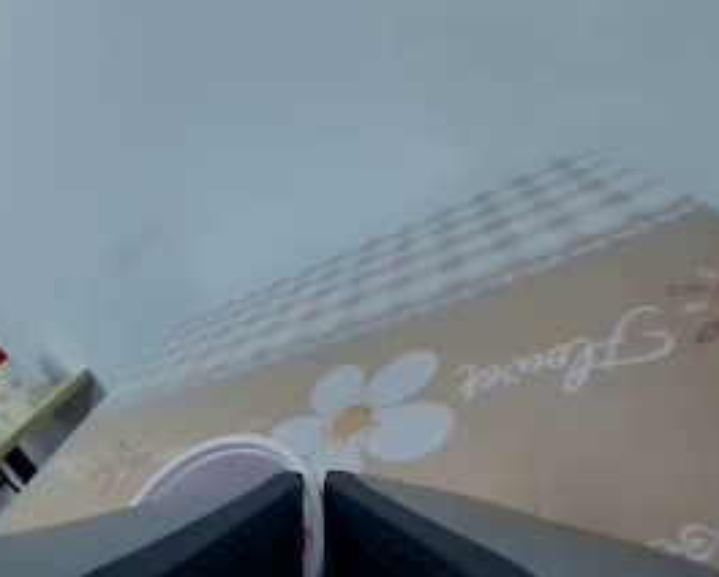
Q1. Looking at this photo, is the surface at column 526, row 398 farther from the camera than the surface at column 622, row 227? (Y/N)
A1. N.

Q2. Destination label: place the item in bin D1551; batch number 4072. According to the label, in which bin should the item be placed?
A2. Bin D1551

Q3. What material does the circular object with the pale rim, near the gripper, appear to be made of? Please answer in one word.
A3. Plastic

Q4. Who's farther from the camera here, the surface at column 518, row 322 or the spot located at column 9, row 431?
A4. The spot located at column 9, row 431.

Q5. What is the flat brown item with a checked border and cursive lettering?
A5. It appears to be a table covering with a floral design.

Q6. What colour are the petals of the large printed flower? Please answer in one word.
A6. White

